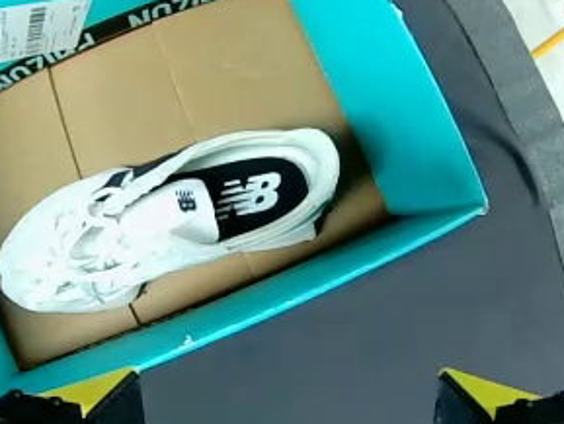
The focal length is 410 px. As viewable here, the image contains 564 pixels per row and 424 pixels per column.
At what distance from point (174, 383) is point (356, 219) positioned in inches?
8.92

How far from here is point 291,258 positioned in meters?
0.363

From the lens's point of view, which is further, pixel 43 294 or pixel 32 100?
pixel 32 100

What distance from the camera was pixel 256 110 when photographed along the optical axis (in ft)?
1.231

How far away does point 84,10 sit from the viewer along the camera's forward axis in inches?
11.55

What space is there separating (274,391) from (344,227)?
0.167m

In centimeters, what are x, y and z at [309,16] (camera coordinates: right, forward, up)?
(2.5, 36.0, 18.7)

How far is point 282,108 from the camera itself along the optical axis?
0.378 meters

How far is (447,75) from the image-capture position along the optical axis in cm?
41.7

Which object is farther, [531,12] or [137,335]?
[531,12]

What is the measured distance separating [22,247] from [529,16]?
1.886m

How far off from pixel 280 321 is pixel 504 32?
45.0 cm

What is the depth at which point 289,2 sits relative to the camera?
0.386 m

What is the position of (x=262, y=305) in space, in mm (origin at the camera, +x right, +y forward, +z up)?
(-11, 229, -53)

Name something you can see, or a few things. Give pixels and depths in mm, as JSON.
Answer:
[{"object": "blue box", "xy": [418, 120], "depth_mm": 270}]

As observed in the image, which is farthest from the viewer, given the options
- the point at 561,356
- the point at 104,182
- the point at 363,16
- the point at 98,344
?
the point at 561,356

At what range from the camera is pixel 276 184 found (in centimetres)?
32.2

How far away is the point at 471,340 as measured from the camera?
391mm
